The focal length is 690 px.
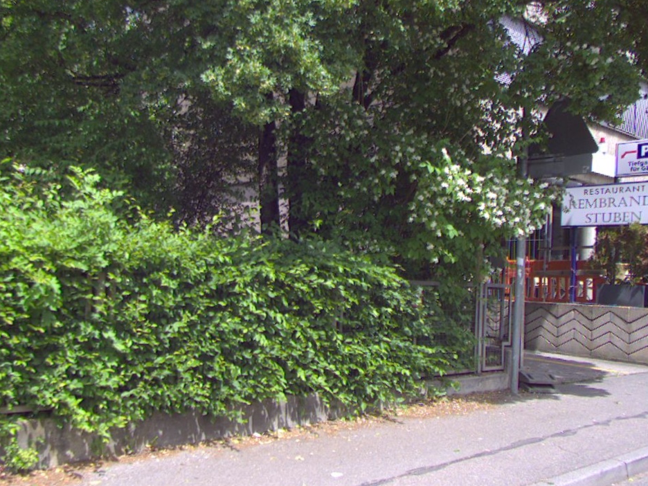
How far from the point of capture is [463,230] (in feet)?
23.7

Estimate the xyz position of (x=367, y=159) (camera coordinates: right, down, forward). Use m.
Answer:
(0.43, -0.84, 7.31)

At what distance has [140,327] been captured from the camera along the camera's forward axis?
476cm

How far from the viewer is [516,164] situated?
26.5 ft

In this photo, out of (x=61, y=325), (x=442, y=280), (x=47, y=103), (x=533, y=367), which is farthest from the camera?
(x=533, y=367)

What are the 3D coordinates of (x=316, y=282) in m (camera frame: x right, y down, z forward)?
(-0.08, 0.33, 5.86)

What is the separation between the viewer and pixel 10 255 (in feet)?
13.6

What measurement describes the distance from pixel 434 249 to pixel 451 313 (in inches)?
37.9

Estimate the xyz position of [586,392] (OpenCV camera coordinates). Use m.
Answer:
(2.91, 1.62, 8.12)

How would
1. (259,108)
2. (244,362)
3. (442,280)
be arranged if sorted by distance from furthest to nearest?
(442,280), (244,362), (259,108)

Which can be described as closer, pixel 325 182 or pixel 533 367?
pixel 325 182

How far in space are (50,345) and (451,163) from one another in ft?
13.9

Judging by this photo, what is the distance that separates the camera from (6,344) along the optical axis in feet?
13.4

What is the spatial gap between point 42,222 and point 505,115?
16.3ft

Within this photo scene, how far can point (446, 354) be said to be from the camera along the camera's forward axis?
283 inches

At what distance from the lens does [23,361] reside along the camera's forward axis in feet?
13.6

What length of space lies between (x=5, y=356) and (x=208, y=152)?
789 centimetres

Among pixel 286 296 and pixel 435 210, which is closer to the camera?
pixel 286 296

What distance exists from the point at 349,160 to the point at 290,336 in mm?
2774

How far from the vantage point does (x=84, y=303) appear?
448 cm

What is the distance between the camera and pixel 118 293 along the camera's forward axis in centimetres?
458

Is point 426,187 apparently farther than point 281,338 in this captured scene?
Yes

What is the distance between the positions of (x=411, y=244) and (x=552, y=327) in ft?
21.6
